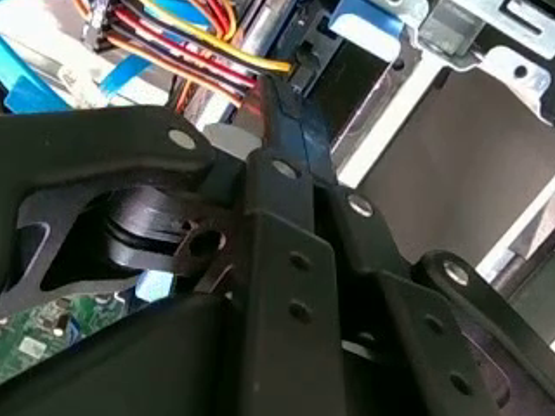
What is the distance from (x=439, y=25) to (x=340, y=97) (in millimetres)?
29

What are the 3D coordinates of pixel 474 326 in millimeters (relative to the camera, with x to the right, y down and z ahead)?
(32, 19, 116)

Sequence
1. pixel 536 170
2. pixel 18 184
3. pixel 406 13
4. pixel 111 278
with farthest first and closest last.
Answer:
pixel 536 170 → pixel 406 13 → pixel 111 278 → pixel 18 184

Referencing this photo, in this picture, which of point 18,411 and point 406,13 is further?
point 406,13

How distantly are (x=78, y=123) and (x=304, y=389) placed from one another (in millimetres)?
54

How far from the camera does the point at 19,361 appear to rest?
0.38 metres

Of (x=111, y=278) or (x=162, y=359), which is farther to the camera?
(x=111, y=278)

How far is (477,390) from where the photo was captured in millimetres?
91

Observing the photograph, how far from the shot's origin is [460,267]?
0.13 metres

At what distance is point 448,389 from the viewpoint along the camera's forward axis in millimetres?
87

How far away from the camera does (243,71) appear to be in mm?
162

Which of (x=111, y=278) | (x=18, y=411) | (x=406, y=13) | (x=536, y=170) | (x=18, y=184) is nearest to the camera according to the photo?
(x=18, y=411)

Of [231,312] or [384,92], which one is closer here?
[231,312]

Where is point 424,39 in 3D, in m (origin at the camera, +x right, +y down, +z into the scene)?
(0.035, -0.041, 0.165)

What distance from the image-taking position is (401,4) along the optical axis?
154 mm

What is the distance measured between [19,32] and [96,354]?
27.3 centimetres

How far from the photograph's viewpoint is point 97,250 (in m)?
0.11

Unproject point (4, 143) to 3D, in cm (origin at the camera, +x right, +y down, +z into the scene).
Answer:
(-3.7, -0.9, 9.0)

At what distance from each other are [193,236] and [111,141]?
23 millimetres

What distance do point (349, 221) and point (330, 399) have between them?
0.05m

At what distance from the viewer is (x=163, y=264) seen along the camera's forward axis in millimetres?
116

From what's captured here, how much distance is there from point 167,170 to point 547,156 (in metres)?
0.12

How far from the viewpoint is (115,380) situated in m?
0.07
